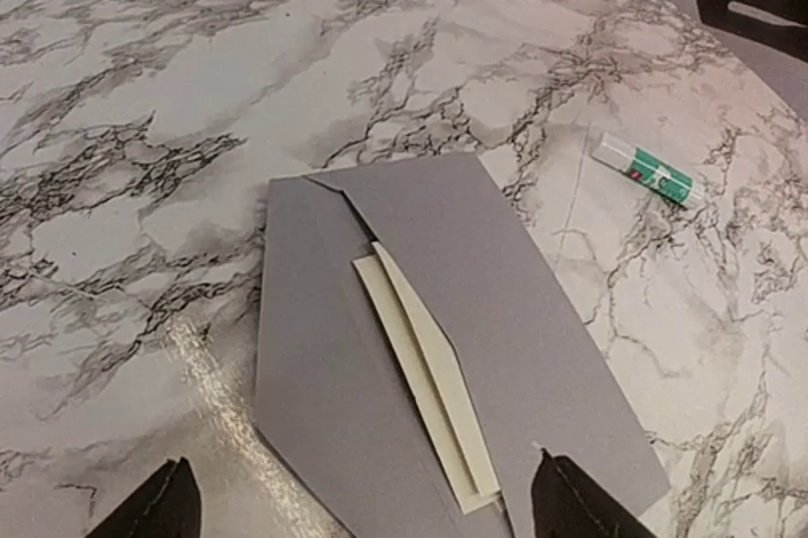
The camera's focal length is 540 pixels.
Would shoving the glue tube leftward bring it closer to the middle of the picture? yes
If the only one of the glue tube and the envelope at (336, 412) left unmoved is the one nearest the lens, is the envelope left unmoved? yes
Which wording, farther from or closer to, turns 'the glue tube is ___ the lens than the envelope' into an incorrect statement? closer to
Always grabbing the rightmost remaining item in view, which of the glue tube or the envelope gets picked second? the envelope
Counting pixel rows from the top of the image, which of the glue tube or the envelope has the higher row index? the envelope
